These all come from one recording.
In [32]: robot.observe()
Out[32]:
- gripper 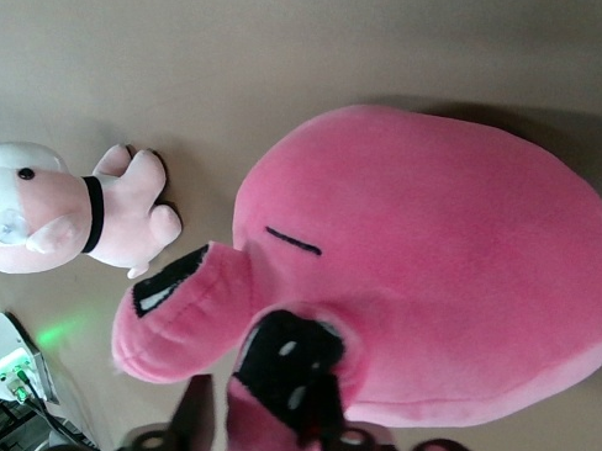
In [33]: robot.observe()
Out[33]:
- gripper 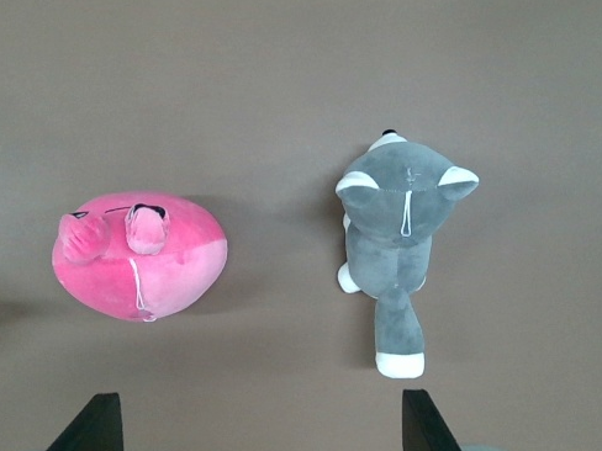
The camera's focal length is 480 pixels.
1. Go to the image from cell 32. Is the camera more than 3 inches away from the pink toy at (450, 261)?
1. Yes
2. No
1.
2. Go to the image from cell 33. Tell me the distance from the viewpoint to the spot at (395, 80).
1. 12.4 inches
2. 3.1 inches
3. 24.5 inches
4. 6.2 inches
3.
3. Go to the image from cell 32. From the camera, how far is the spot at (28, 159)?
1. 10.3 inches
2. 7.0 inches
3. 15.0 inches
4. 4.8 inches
3.
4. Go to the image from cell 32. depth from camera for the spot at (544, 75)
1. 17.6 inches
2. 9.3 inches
2.
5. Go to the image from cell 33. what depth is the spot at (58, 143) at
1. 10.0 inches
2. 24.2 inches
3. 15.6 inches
2.
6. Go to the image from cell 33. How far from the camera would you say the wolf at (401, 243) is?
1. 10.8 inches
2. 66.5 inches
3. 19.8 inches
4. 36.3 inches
3.
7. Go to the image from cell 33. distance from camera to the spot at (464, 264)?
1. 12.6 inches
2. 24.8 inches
2.
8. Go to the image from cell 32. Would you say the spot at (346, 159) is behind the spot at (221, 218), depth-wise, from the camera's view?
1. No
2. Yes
1.
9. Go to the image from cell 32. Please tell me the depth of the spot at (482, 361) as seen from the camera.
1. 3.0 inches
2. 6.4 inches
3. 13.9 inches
2.
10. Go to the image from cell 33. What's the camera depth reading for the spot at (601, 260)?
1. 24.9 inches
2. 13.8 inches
1.
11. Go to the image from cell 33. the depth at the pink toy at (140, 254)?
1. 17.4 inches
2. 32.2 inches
1.
